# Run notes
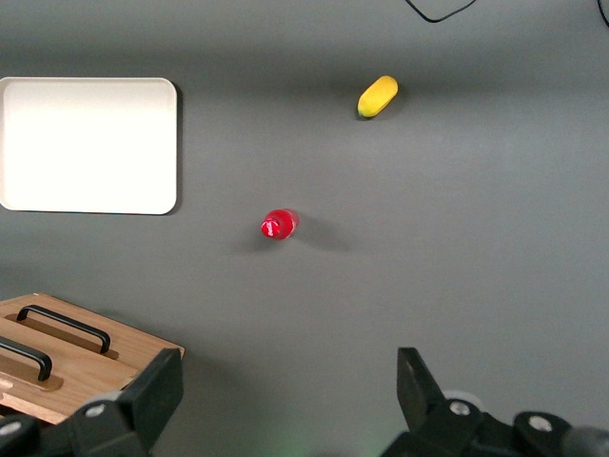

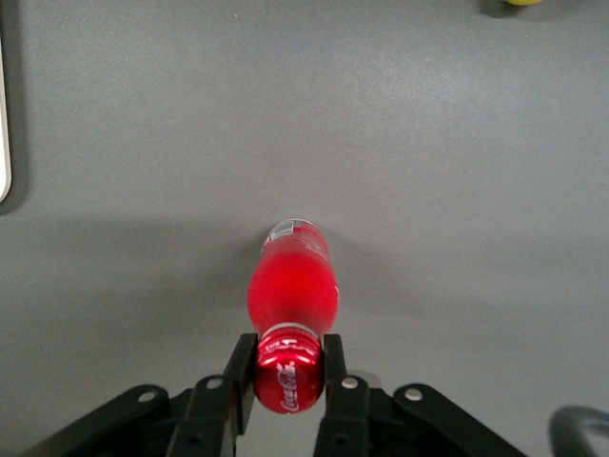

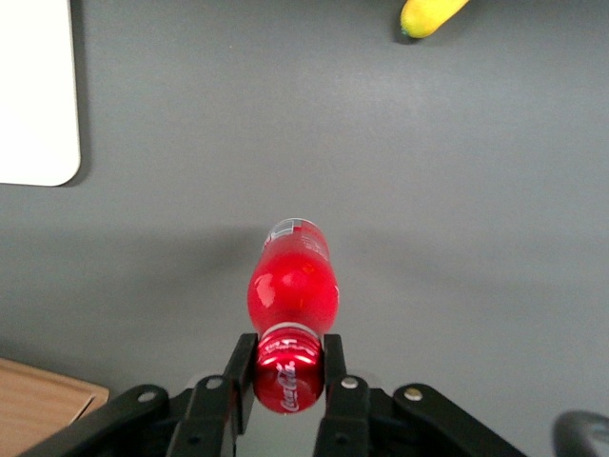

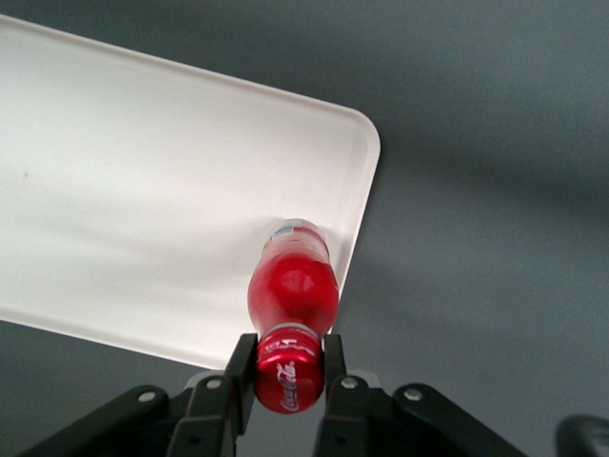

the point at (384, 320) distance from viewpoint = 36.0 cm.
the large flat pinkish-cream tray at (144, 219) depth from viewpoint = 34.1 cm.
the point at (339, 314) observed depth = 35.8 cm.
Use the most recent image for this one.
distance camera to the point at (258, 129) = 33.4 cm.
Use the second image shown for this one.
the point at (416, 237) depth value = 31.5 cm.
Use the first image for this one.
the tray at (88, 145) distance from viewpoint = 73.8 cm.
